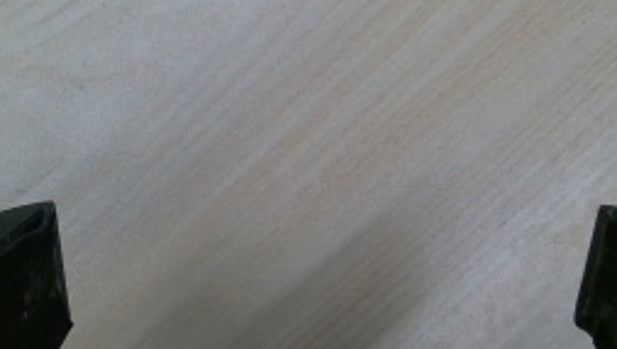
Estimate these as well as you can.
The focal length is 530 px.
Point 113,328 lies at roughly 0.12 m from the camera.
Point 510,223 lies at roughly 0.14 m from the camera.
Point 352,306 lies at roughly 0.13 m from the camera.
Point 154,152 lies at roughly 0.13 m from the camera.
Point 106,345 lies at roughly 0.12 m from the camera.
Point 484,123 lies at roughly 0.14 m from the camera.
